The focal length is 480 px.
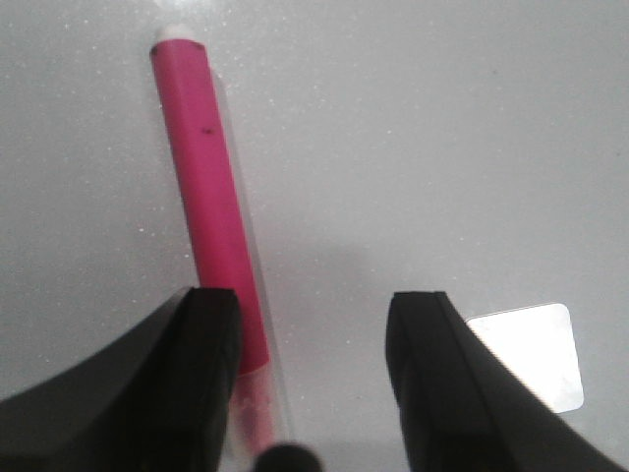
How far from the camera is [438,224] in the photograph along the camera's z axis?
0.15m

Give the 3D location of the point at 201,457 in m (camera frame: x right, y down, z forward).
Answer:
(-0.018, 0.038, 0.076)

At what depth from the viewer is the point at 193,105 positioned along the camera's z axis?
132 mm

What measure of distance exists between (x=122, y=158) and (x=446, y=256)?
0.340ft

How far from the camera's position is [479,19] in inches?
5.99

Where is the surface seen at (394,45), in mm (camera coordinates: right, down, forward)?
(25, -52, 151)

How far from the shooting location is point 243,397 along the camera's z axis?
13.9 centimetres

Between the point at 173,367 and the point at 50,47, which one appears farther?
the point at 50,47

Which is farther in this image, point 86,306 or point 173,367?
point 86,306

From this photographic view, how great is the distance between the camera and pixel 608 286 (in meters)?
0.15

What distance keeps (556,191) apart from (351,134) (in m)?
0.07

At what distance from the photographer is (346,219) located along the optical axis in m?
0.15

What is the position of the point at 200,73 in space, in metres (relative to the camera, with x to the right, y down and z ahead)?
(-0.031, -0.039, 0.133)

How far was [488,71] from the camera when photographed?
15.2cm

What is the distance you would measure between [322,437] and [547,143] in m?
0.11

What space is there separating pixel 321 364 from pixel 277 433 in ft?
0.08

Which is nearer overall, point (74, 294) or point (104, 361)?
point (104, 361)

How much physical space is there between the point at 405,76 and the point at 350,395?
100 millimetres

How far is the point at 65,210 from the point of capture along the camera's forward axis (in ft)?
0.48

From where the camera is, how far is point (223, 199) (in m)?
0.13

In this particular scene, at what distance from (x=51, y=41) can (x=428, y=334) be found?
5.39 inches
